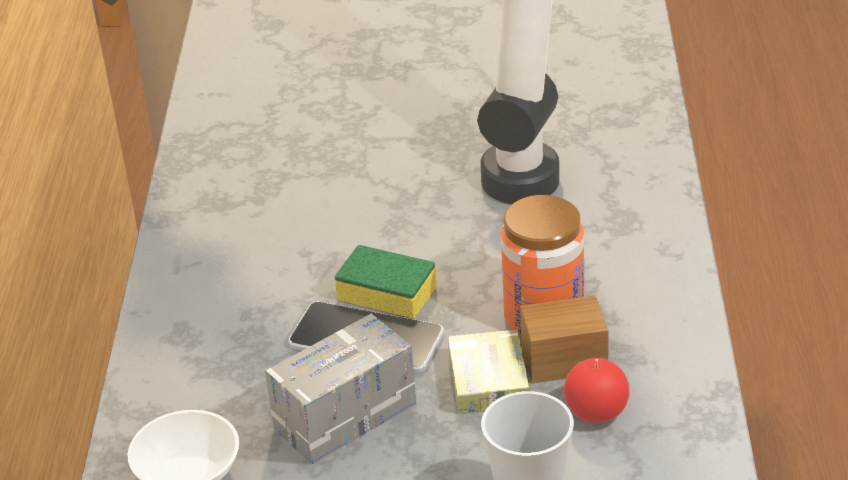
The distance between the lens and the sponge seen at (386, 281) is 1.83 m.
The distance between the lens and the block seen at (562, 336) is 1.71 m.
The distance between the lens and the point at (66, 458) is 2.45 m.
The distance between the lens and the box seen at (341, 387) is 1.65 m.
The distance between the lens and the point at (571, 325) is 1.72 m.
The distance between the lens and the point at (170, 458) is 1.68 m.
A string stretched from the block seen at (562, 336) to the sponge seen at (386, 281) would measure 0.22 m.
